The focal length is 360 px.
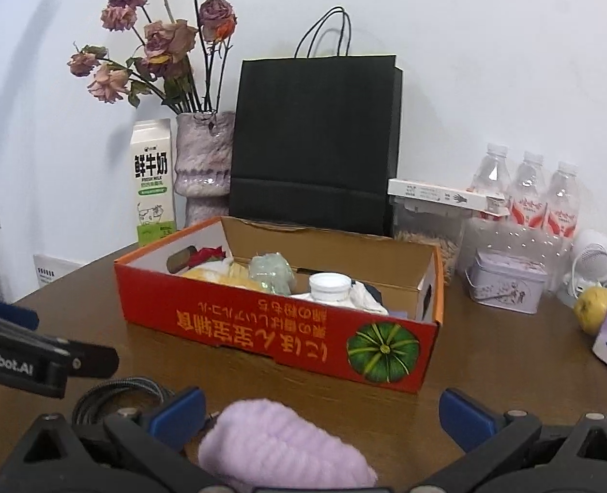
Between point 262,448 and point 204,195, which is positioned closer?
point 262,448

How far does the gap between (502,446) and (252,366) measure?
270mm

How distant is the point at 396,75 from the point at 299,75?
0.143m

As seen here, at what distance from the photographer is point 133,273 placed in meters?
0.340

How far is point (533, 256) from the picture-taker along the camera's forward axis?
0.490 meters

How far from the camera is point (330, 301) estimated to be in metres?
0.341

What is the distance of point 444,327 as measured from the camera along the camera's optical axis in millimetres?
390

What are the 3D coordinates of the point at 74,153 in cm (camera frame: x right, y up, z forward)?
(-66.0, 29.6, 86.9)

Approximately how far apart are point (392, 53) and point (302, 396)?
54.9 cm

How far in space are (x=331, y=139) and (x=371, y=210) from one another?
0.118m

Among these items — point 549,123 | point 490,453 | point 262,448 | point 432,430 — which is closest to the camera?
point 490,453

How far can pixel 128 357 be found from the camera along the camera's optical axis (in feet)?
1.016

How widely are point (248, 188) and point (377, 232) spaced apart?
0.217m

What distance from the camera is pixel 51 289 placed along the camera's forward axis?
0.455m

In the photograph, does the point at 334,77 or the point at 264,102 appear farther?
the point at 264,102

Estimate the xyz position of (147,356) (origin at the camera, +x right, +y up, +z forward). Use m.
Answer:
(-0.153, -0.101, 0.315)

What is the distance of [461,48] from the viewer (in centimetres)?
49.5

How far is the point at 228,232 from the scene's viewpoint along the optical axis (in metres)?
0.556

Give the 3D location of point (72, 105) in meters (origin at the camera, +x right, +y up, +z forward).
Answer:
(-0.664, 0.436, 0.829)

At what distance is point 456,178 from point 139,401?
0.551m

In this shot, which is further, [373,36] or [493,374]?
[373,36]

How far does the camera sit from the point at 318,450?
6.52 inches

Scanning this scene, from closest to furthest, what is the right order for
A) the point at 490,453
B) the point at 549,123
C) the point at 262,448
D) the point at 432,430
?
the point at 490,453 < the point at 262,448 < the point at 432,430 < the point at 549,123
